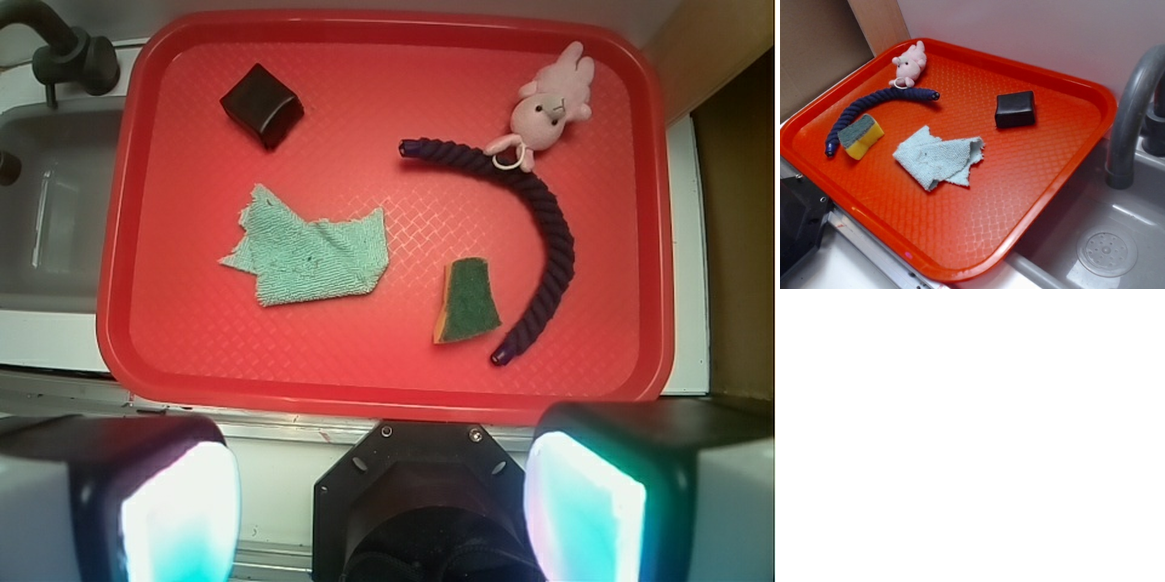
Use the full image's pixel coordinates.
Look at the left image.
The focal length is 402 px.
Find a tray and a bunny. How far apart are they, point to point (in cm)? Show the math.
Tray: pixel (157, 363), depth ≈ 28.6 cm
Bunny: pixel (553, 107), depth ≈ 26.9 cm
Difference in the image plane ≈ 33.4 cm
Depth difference = 28.6 - 26.9 = 1.7 cm
Straight-line distance = sqrt(difference in the image plane^2 + depth difference^2) = sqrt(33.4^2 + 1.7^2) = 33.4 cm
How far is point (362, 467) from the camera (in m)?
0.264
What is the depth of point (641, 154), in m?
0.292
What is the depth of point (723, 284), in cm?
27.7
